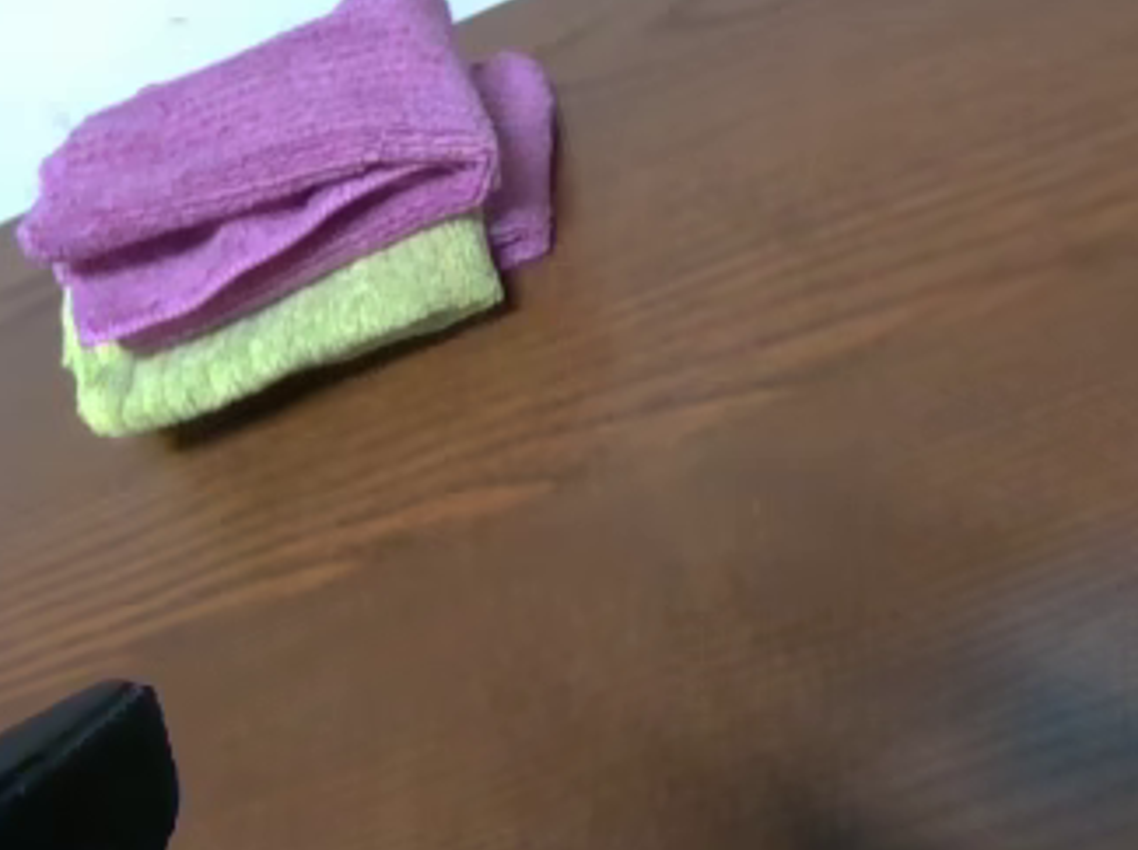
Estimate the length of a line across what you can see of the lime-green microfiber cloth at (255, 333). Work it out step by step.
True size ≈ 14.1 cm
Opposite edges: (74, 373), (498, 281)
Size in the image = √((498 − 74)² + (373 − 281)²) = 434 px
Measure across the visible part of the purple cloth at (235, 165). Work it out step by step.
True size ≈ 19.2 cm
Opposite edges: (31, 213), (549, 92)
Size in the image = √((549 − 31)² + (213 − 92)²) = 532 px
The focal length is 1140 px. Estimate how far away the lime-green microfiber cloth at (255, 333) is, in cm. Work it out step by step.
Distance = focal length × true size ÷ size in the image = 1140 × 14.1 ÷ 434 = 37.0 cm
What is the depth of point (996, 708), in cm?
23.9
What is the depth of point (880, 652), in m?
0.258
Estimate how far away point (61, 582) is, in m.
0.377
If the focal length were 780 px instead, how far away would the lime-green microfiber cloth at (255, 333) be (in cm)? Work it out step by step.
Distance = focal length × true size ÷ size in the image = 780 × 14.1 ÷ 434 = 25.3 cm
